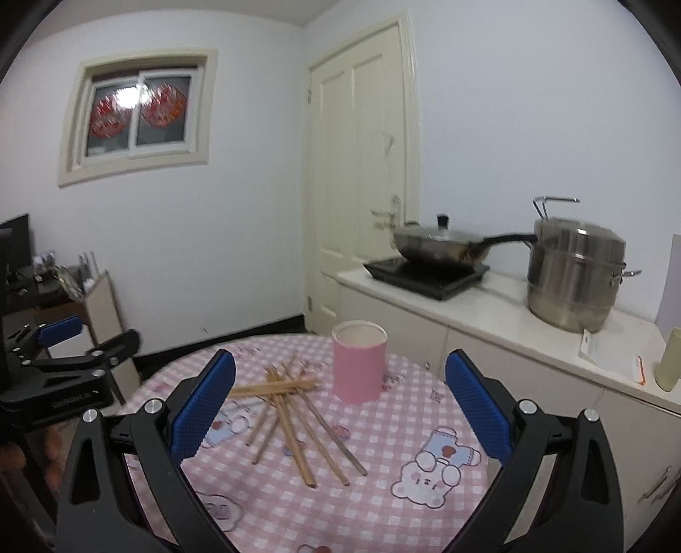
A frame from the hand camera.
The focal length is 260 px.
which one closer to camera, the point at (201,417) or the point at (283,451)? Reply in plain English. Answer: The point at (201,417) is nearer.
Give the depth of the point at (151,287) relative to the camera. (Unit: m) No need to be exact. Reply in plain English. Answer: I'd say 1.3 m.
in the picture how much farther away the point at (256,286) is than the point at (345,409)
(Unit: m) No need to be exact. Reply in plain English. Answer: The gap is 1.4 m.
